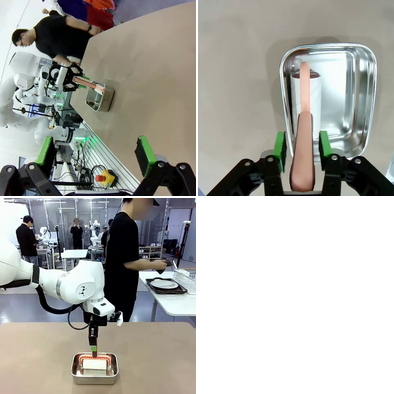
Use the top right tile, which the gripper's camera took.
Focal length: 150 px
1. If I drew a straight line from the point at (253, 179) to the point at (207, 168), how long would it be? Use inches. Roughly is fine. Write numbers in words.
thirteen inches
2. If I drew a straight line from the point at (263, 85) to the point at (380, 148), how long would it be? Use inches. Roughly is fine. Write numbers in words.
eleven inches
3. If I drew a straight line from the point at (303, 75) to the point at (357, 18), how long would it be? Use inches. Roughly is fine. Write numbers in words.
five inches
4. Is the point at (276, 48) further back in the scene than the point at (207, 168)? Reply YES or NO.
NO
5. Let me know the depth of the point at (263, 85). Use inches. Roughly is fine. Write numbers in words.
ten inches
6. How far is the point at (303, 75) from me, looking through this camera? Use inches. Roughly is fine. Write numbers in words.
seven inches
7. How far is the point at (253, 179) from me, looking through this camera? Use inches. Roughly is fine. Write numbers in words.
four inches
